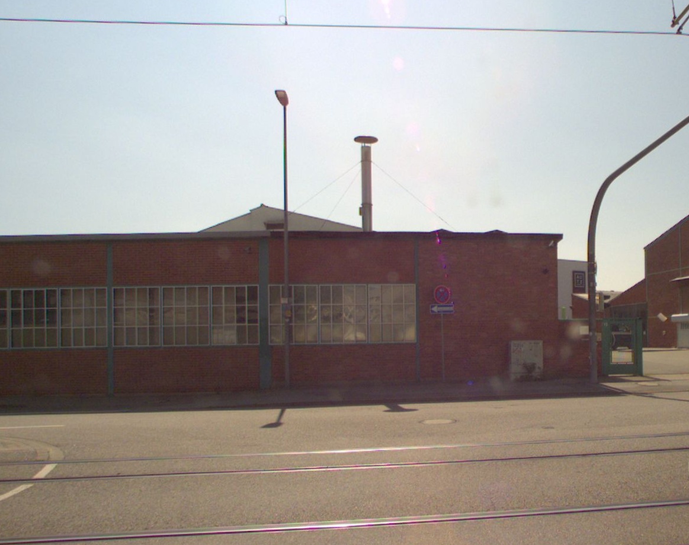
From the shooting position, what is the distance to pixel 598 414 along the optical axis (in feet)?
34.4

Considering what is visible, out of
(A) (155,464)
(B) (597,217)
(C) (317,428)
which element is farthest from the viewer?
(B) (597,217)

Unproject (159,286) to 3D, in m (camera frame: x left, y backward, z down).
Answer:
(5.86, -20.58, 0.54)

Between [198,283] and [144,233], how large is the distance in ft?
7.56

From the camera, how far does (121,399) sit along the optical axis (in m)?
20.3

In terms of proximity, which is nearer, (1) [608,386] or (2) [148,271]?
(1) [608,386]

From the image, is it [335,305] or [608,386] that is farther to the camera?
[335,305]

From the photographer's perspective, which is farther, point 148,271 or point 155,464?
point 148,271

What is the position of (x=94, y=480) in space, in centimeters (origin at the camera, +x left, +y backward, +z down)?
(276, -699, 235)

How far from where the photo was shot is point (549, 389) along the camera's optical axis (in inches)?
630

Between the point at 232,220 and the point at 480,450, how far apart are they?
3256cm

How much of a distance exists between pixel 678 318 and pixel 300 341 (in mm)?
26989

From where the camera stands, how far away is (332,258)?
1987 centimetres

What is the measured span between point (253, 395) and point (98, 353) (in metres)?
5.80

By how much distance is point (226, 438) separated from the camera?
971 cm

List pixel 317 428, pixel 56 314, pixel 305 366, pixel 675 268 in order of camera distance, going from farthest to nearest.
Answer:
pixel 675 268 > pixel 56 314 > pixel 305 366 > pixel 317 428

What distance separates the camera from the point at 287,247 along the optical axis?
769 inches

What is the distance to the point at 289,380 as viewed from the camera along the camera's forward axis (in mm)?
19016

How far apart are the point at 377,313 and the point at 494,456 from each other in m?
12.9

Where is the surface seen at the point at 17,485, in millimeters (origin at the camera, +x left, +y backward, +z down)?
(3533, -7003, 2372)

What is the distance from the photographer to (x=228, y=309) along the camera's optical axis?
66.8ft

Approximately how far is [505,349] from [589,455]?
13.0 meters

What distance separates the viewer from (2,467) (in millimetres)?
8277
